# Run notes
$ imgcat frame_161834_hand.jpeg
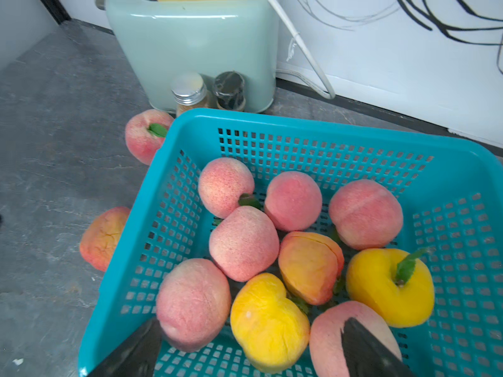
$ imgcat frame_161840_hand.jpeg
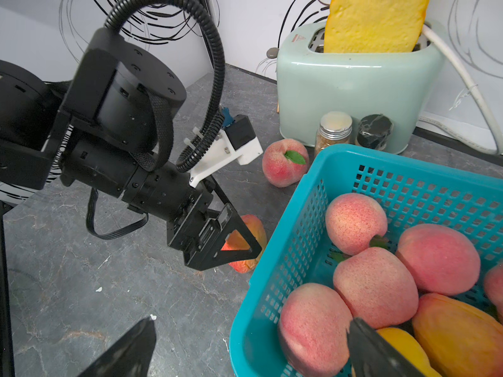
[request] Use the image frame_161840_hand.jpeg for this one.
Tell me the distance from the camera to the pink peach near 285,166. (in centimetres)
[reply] 33.3
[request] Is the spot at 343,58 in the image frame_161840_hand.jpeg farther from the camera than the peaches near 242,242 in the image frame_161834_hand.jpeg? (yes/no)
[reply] yes
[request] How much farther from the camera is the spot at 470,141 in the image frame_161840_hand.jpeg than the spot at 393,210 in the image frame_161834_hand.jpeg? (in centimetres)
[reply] 13.4
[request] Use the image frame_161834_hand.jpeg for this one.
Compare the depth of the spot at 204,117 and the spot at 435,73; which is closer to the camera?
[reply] spot at 204,117
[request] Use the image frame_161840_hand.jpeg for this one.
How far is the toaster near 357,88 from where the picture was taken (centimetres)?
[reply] 29.2
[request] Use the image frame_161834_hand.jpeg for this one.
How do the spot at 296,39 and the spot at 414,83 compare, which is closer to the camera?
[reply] spot at 296,39
